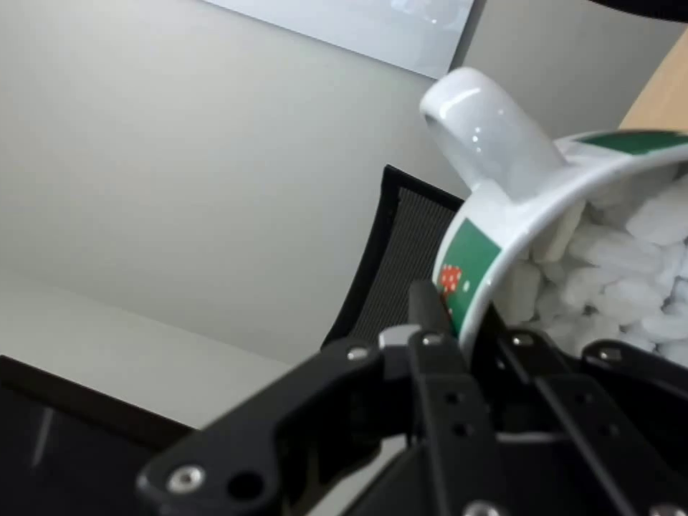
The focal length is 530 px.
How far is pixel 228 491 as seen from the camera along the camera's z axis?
0.084 metres

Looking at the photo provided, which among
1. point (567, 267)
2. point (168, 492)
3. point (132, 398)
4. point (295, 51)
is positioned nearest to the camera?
point (168, 492)

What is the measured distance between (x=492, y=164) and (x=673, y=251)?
8.6 centimetres

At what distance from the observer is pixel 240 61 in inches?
54.99

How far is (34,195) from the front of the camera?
161.8 cm

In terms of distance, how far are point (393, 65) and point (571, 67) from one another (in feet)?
1.524

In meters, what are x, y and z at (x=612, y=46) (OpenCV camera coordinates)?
(0.684, -0.539, 1.335)

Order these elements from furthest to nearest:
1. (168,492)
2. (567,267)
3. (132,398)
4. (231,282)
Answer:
(231,282) > (132,398) > (567,267) > (168,492)

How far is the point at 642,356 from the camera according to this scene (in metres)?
0.118

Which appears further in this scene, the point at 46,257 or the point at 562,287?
the point at 46,257

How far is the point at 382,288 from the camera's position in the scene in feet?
3.440

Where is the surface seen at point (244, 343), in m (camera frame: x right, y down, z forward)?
(-0.336, 0.288, 1.768)

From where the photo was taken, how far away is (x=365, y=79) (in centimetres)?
138.8

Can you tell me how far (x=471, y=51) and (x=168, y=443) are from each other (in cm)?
127.5

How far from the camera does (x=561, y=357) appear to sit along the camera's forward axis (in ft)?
0.396

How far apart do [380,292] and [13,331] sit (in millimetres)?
1188

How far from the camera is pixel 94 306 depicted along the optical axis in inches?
69.62

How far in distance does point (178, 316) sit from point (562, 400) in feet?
5.771

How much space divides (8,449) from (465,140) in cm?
144.9

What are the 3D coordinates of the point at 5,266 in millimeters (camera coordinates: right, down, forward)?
(-1113, 29, 1740)

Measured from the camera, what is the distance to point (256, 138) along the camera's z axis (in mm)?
1473

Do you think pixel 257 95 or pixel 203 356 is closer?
pixel 257 95

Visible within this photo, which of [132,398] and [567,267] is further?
[132,398]
